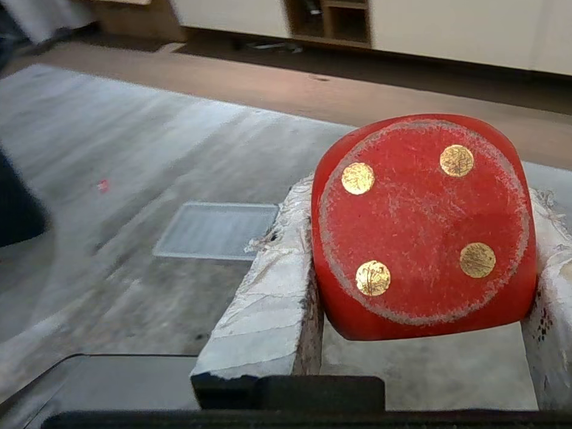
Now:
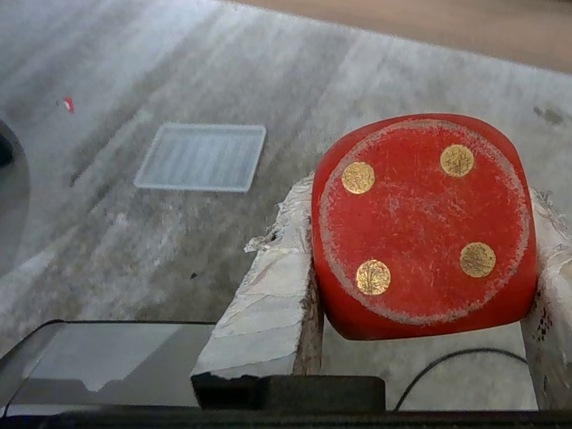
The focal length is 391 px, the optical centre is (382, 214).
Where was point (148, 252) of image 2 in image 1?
[157, 314]
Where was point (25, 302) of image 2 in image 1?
[30, 362]
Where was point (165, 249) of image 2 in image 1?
[174, 312]
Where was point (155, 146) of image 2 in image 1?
[176, 221]
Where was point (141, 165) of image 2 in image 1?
[160, 237]
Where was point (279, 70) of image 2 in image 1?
[292, 160]
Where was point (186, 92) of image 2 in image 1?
[208, 176]
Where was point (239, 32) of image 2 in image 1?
[260, 130]
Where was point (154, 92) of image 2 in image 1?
[180, 176]
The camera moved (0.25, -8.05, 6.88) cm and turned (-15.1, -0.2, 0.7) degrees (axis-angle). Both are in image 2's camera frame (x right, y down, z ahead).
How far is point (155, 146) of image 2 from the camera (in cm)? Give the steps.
In image 1: (176, 221)
Lens distortion: small
Corrected for the turn = (176, 221) rotated by (15.1, 0.2, -0.7) degrees = (171, 119)
Shift in y = 119 - 146 = -27 px
Pixels from centre = 119 - 214 = -95 px
Depth = (focal length * move down - pixels from centre * move ahead) / shift = (391 * (-8.05) - (-95) * 6.88) / (-27) = (-3147.55 - (-653.6)) / (-27) = -2493.95 / (-27) = 92.4 cm
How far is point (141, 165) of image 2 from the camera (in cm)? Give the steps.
In image 1: (160, 237)
Lens distortion: small
Corrected for the turn = (160, 237) rotated by (15.1, 0.2, -0.7) degrees = (157, 136)
Shift in y = 136 - 165 = -29 px
Pixels from centre = 136 - 214 = -78 px
Depth = (focal length * move down - pixels from centre * move ahead) / shift = (391 * (-8.05) - (-78) * 6.88) / (-29) = (-3147.55 - (-536.64)) / (-29) = -2610.91 / (-29) = 90.0 cm
